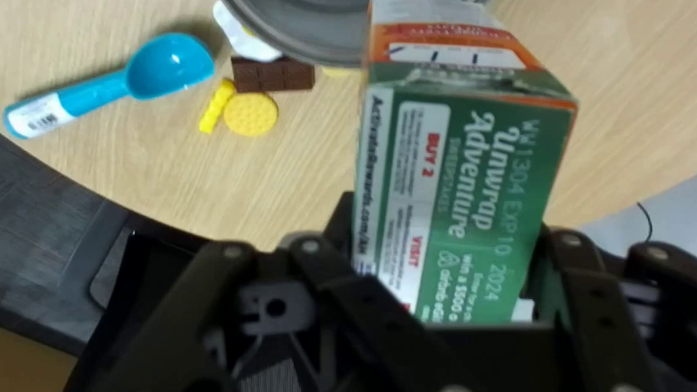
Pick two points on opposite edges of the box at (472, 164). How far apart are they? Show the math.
Real size: about 4.8 cm
Opposite edges: (358, 156), (556, 170)
Apparent size = sqrt((556 - 358)^2 + (170 - 156)^2) = 198 px
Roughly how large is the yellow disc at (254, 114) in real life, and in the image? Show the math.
Real size: about 4.7 cm
Opposite edges: (223, 114), (277, 114)
Apparent size = 277 - 223 = 54 px
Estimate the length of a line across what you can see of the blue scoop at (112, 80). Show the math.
Real size: about 17.2 cm
Opposite edges: (3, 116), (207, 50)
Apparent size = sqrt((207 - 3)^2 + (116 - 50)^2) = 214 px
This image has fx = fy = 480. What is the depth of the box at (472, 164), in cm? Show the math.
Distance = focal length * real size / apparent size = 480 * 4.8 / 198 = 11.6 cm
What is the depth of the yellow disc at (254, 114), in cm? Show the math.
Distance = focal length * real size / apparent size = 480 * 4.7 / 54 = 41.8 cm
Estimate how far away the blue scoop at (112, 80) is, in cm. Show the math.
Distance = focal length * real size / apparent size = 480 * 17.2 / 214 = 38.6 cm
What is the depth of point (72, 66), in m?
0.39
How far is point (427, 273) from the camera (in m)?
0.13
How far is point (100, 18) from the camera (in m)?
0.36
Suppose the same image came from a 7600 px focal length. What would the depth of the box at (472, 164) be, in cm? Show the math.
Distance = focal length * real size / apparent size = 7600 * 4.8 / 198 = 184.2 cm
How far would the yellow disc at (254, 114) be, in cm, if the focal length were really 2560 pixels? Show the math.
Distance = focal length * real size / apparent size = 2560 * 4.7 / 54 = 222.8 cm
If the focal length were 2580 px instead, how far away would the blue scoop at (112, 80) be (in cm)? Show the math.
Distance = focal length * real size / apparent size = 2580 * 17.2 / 214 = 207.4 cm
